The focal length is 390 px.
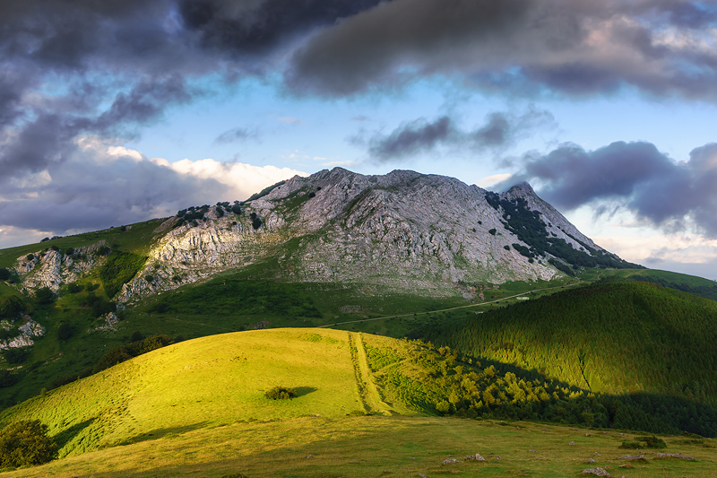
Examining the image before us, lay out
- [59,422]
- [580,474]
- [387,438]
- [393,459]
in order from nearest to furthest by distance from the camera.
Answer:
1. [580,474]
2. [393,459]
3. [387,438]
4. [59,422]

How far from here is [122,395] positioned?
78.9m

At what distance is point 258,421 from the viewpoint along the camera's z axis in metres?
67.6

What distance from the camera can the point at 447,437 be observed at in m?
62.0

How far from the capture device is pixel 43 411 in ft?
258

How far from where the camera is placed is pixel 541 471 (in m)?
42.3

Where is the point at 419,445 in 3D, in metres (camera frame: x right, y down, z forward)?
(9.05, 31.05, 55.97)

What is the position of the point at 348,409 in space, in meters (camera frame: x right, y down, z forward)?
(-2.05, 35.99, 78.47)

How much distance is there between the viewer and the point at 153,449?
178ft

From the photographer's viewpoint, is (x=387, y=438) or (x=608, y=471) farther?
(x=387, y=438)

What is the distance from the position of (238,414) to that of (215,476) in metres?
32.3

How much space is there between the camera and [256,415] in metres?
70.4

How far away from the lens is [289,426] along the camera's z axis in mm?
64247

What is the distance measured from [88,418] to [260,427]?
34609 millimetres

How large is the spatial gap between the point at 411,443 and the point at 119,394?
202ft

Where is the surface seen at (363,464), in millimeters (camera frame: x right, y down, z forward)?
(609, 26982, 44581)

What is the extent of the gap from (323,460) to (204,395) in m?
41.3

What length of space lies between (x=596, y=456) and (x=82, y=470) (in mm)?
65826

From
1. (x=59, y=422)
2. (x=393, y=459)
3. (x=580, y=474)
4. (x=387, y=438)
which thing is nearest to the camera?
(x=580, y=474)

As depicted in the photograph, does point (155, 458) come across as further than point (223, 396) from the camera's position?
No

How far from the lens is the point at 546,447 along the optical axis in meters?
58.5

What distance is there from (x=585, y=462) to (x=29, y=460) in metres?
80.4

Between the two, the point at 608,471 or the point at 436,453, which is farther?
the point at 436,453
